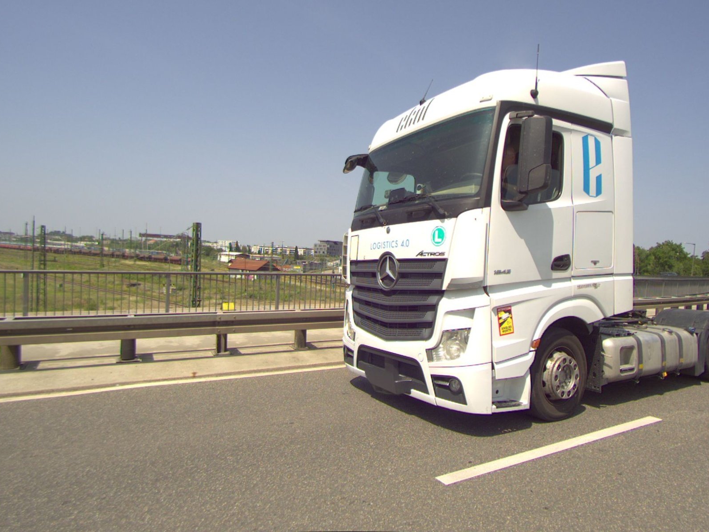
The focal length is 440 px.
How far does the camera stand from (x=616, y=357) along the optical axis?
513 cm

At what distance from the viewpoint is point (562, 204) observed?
178 inches

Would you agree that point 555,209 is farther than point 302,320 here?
No

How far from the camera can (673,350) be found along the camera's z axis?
568 centimetres

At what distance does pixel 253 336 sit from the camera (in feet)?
24.7

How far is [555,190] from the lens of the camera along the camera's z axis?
14.7ft

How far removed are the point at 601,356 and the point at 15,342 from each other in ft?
23.1

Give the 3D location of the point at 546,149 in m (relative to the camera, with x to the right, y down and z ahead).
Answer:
(2.11, -1.23, 4.82)

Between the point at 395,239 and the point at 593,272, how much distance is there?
7.61 feet

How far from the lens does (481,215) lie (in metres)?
4.46

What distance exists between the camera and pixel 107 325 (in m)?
5.82

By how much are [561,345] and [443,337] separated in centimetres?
118

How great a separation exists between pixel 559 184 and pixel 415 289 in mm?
1925

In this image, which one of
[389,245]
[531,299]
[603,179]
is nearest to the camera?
[531,299]

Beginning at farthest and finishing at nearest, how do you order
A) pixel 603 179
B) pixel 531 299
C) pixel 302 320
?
pixel 302 320
pixel 603 179
pixel 531 299

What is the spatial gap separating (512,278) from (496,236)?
1.43 ft

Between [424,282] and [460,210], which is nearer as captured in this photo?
[460,210]

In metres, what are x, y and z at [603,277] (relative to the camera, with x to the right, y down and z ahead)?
(2.74, 0.12, 4.82)

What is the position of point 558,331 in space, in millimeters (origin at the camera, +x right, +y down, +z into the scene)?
(2039, 635, 4378)

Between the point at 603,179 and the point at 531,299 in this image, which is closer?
the point at 531,299

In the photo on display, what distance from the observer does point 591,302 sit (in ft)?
15.3

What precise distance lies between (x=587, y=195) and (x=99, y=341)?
687 centimetres

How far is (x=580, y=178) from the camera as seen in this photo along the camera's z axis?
4.20 m
